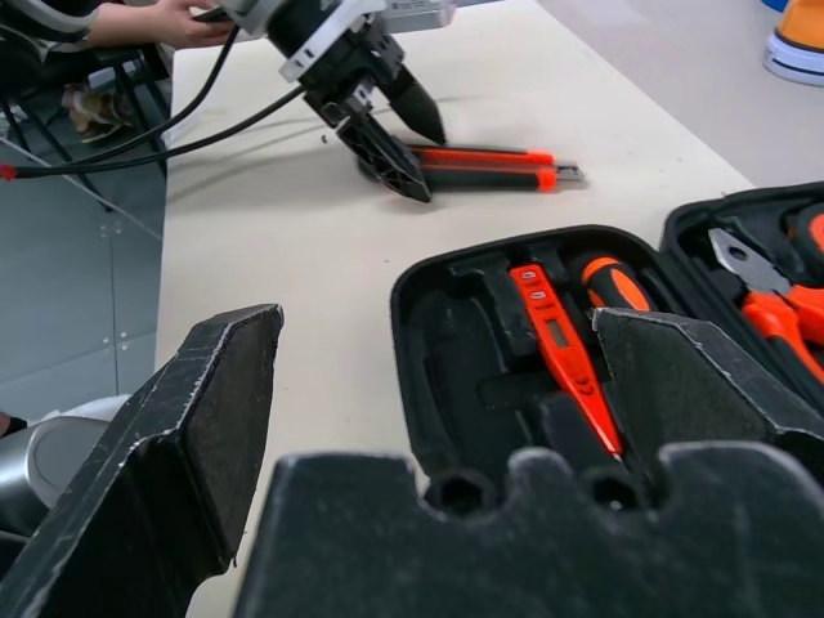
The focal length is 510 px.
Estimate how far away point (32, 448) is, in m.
0.31
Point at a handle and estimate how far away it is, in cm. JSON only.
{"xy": [610, 282], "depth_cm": 25.2}
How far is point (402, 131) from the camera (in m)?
0.38
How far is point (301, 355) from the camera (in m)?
0.27
